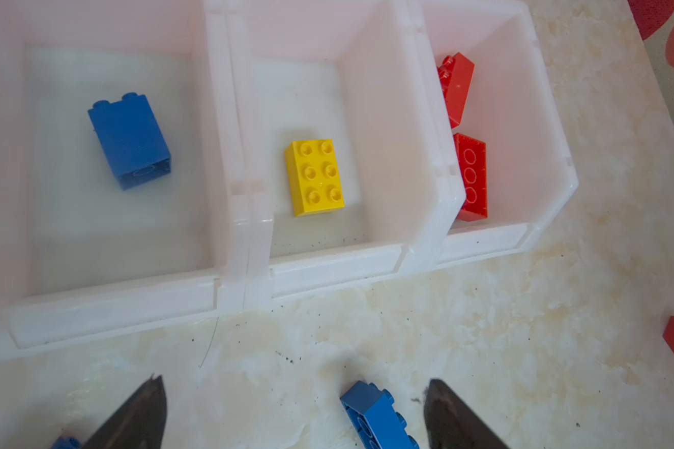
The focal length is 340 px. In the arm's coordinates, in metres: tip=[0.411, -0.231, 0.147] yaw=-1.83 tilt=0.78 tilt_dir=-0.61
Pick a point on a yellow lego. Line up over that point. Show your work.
Yellow lego: at (315, 177)
Spot straight below the gripper: (223, 341)
Error right in the image ≈ 0.054 m
Error up in the image ≈ 0.099 m
Image right, in the arm's axes = (cos(yaw), sin(yaw)) = (cos(-1.83), sin(-1.83)) = (-0.256, -0.967)
Image up, in the arm's axes = (-sin(yaw), cos(yaw)) = (0.967, -0.256)
Move = error right × image right + error up × image up = 0.054 × (-0.256, -0.967) + 0.099 × (0.967, -0.256) = (0.082, -0.078) m
Goal = tip + move = (0.411, -0.231) + (0.082, -0.078) = (0.493, -0.309) m
Distance to move = √(0.082² + (-0.078)²) = 0.113 m
Already lined up (within 0.02 m)? 0.113 ≥ 0.02, so no
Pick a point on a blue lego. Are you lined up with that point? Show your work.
Blue lego: at (130, 142)
Spot straight below the gripper: (223, 341)
Error right in the image ≈ -0.061 m
Error up in the image ≈ 0.103 m
Image right, in the arm's axes = (cos(yaw), sin(yaw)) = (cos(-1.83), sin(-1.83)) = (-0.256, -0.967)
Image up, in the arm's axes = (-sin(yaw), cos(yaw)) = (0.967, -0.256)
Move = error right × image right + error up × image up = -0.061 × (-0.256, -0.967) + 0.103 × (0.967, -0.256) = (0.115, 0.033) m
Goal = tip + move = (0.411, -0.231) + (0.115, 0.033) = (0.526, -0.198) m
Distance to move = √(0.115² + 0.033²) = 0.120 m
Lined up (within 0.02 m)? 0.120 ≥ 0.02, so no
